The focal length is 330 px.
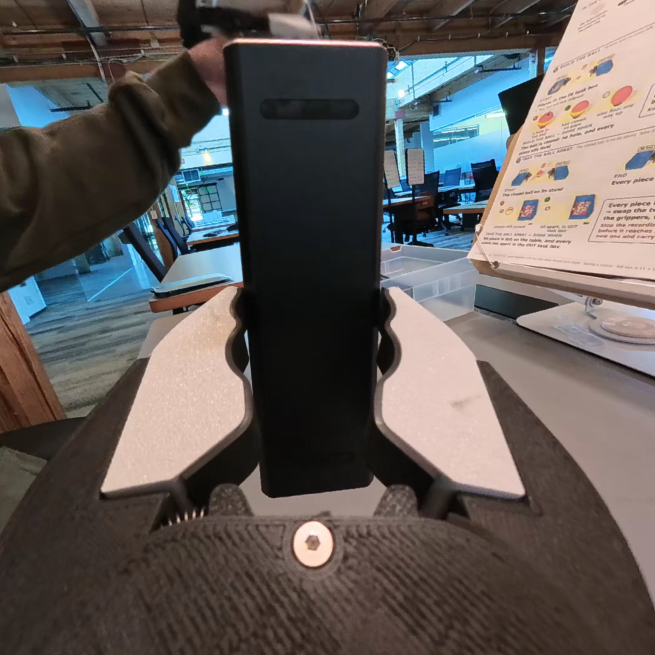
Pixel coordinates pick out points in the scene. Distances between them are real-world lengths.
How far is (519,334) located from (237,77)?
0.501 meters

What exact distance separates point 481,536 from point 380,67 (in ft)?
0.394

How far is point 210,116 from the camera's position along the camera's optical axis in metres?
0.430

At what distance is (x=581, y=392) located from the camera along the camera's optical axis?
353 millimetres

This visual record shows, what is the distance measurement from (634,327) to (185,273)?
47.49 inches

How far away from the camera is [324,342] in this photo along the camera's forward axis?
0.129 m

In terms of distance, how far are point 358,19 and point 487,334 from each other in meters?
6.195

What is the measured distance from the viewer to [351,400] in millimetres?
140

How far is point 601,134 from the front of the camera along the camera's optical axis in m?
0.377

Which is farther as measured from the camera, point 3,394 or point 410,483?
point 3,394

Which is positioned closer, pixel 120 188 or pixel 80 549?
pixel 80 549

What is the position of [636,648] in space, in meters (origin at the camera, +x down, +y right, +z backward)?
(0.042, 0.040, -0.048)

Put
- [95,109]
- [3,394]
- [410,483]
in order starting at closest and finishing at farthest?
[410,483] → [95,109] → [3,394]

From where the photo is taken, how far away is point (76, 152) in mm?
374

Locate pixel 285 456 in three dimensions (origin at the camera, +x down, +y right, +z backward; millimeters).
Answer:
(54, -18, -144)

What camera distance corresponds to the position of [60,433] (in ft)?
1.411

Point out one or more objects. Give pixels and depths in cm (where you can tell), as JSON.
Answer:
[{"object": "clear plastic box", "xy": [427, 279]}, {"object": "black usb hub", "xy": [305, 258], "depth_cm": 11.6}, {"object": "olive sleeve", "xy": [45, 189], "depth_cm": 36.5}]

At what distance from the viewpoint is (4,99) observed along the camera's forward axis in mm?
3852
